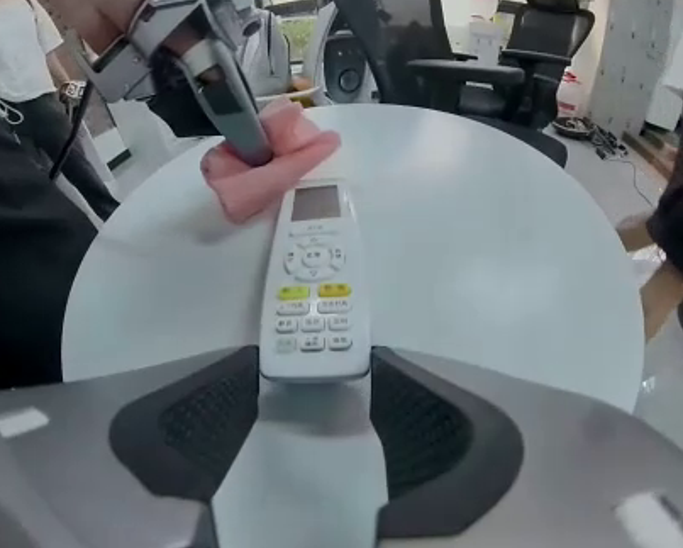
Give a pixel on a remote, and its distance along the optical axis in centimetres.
column 316, row 289, 12.7 cm
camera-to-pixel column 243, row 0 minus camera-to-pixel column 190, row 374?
~3.0 cm
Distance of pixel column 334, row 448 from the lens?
~10.4 cm
